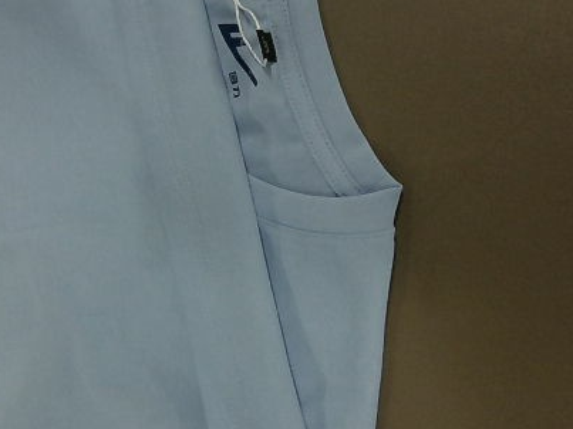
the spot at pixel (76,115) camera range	34.8 cm
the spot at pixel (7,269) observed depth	36.6 cm
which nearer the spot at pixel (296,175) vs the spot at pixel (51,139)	The spot at pixel (296,175)
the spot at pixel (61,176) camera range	35.2 cm
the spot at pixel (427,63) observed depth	28.5 cm
